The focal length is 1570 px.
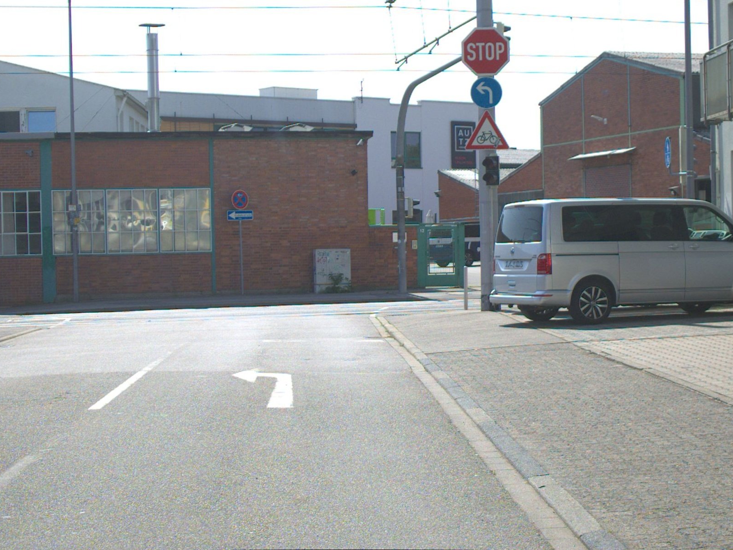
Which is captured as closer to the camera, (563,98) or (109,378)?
(109,378)

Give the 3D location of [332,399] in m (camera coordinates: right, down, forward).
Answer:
(-0.32, 1.18, 14.98)

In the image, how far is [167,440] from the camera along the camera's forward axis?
1189 cm

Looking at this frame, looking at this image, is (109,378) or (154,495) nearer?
(154,495)

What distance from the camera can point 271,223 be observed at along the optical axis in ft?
161

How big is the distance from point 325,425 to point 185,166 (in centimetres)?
3630

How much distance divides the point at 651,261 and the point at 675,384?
9460 mm

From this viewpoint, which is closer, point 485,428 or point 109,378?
point 485,428

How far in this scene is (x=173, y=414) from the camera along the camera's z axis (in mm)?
13684

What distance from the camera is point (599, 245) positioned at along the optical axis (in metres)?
24.1

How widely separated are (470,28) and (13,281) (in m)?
22.8

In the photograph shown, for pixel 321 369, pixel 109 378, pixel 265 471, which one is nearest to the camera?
pixel 265 471

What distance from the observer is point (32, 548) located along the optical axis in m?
7.87

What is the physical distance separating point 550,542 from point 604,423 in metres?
4.47

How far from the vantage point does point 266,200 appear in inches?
1935

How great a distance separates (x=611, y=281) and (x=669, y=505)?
15.6m

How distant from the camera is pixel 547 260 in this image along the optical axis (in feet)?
79.1

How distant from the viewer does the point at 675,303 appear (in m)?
24.8

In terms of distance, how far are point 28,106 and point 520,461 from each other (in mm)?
55090

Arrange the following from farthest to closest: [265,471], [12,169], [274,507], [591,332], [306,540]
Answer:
[12,169] > [591,332] > [265,471] > [274,507] > [306,540]

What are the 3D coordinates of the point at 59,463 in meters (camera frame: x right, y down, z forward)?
(-2.11, 1.28, 10.75)

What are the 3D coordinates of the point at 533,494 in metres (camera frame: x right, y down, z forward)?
(1.01, 1.31, 9.47)

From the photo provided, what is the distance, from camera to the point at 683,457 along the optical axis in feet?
34.1
